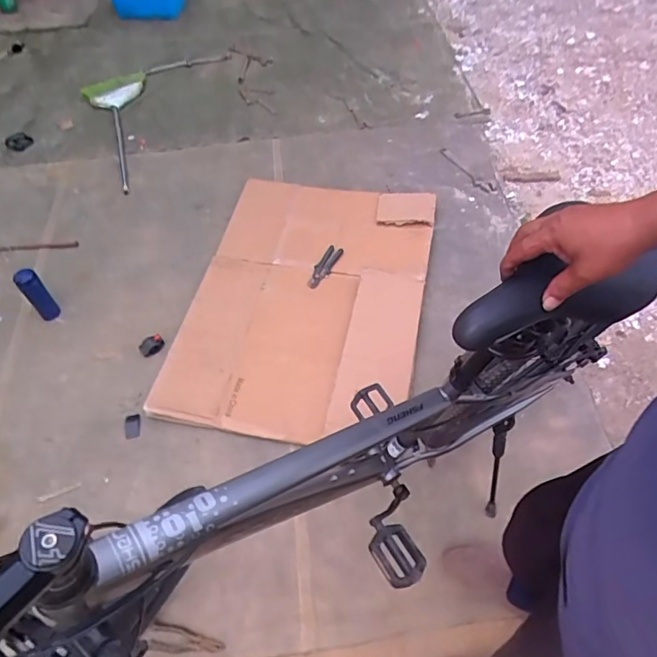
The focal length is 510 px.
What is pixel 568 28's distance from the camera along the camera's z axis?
2.277 metres

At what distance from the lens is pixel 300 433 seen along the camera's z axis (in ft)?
4.390

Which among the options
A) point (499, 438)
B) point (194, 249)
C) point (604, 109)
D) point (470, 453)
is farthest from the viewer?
point (604, 109)

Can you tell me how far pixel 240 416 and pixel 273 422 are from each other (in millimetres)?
89

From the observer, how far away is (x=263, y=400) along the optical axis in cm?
136.0

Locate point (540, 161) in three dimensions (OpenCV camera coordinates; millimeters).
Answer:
(772, -609, 1844)

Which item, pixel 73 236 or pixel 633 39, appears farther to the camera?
pixel 633 39

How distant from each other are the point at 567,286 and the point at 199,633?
3.420 ft

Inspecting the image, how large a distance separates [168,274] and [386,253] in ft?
2.360

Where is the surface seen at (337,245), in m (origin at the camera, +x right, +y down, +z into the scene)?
(0.030, -0.281, 1.709)

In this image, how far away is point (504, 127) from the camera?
1938 millimetres

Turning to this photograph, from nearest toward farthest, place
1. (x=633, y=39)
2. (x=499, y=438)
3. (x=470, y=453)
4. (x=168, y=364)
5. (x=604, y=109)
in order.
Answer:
1. (x=499, y=438)
2. (x=470, y=453)
3. (x=168, y=364)
4. (x=604, y=109)
5. (x=633, y=39)

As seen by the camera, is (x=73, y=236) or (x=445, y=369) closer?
(x=445, y=369)

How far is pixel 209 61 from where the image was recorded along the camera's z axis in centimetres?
223.4

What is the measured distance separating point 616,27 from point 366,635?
264.7 centimetres

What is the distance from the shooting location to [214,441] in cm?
131.8

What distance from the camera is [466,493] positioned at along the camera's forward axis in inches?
47.35

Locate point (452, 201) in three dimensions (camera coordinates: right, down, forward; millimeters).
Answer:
(419, -431, 1719)

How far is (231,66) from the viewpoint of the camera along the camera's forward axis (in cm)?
222.9

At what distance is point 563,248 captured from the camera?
50.2 centimetres

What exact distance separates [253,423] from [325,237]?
0.732 meters

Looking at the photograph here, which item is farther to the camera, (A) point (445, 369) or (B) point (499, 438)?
(A) point (445, 369)

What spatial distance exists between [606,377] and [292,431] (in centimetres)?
86.2
